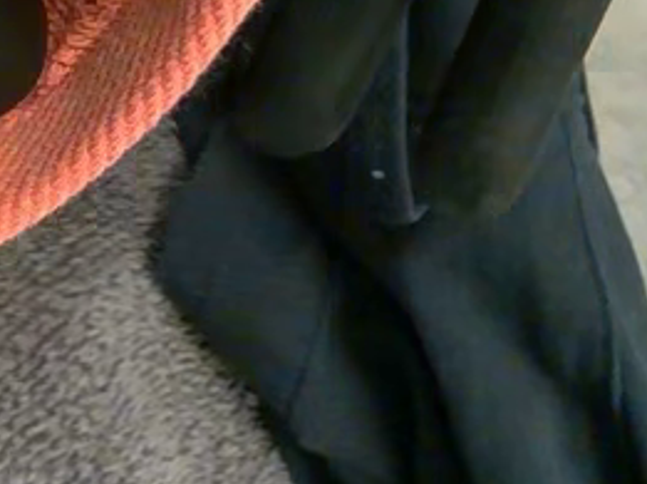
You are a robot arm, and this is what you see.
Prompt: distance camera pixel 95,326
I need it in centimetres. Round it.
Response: The z-distance from the camera to pixel 95,326 is 17cm.

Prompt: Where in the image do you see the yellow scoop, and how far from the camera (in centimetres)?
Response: There isn't a yellow scoop in this view.

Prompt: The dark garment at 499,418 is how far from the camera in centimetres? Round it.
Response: The camera sees the dark garment at 499,418 at a depth of 17cm.

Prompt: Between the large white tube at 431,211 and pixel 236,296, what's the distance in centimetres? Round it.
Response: I can't answer that: there isn't a large white tube in the photo.

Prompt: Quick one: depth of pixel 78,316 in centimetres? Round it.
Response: Pixel 78,316 is at a depth of 17cm.

